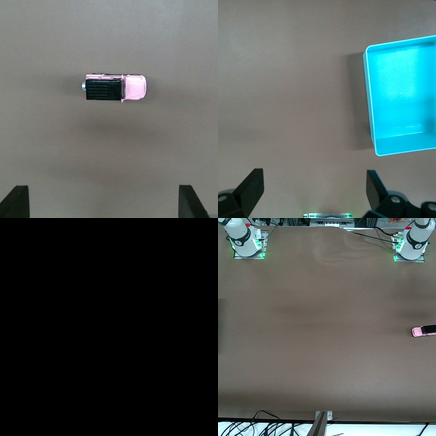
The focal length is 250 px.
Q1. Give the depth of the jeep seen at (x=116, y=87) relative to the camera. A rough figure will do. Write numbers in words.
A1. fifty-one centimetres

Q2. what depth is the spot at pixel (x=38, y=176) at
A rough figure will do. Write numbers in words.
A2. sixty-three centimetres

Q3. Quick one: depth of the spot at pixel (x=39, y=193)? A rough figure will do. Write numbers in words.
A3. sixty-four centimetres

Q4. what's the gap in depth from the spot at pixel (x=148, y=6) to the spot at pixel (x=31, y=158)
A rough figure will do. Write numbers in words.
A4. twelve centimetres

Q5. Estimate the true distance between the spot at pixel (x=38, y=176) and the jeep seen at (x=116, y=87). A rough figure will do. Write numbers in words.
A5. thirty centimetres

